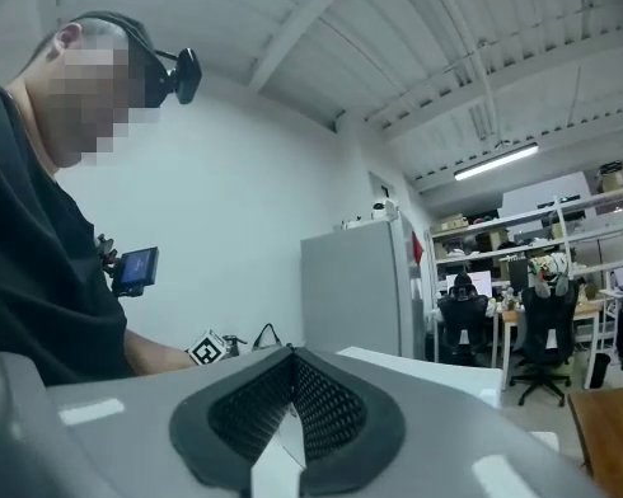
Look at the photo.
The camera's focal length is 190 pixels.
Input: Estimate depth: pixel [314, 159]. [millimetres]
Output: Roughly 1489mm
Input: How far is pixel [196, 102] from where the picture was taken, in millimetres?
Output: Roughly 932mm
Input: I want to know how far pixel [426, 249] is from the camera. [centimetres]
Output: Roughly 274.0cm
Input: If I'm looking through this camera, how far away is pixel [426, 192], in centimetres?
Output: Roughly 316.9cm
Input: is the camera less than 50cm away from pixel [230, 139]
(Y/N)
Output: N
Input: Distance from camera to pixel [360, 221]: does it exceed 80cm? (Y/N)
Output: Y
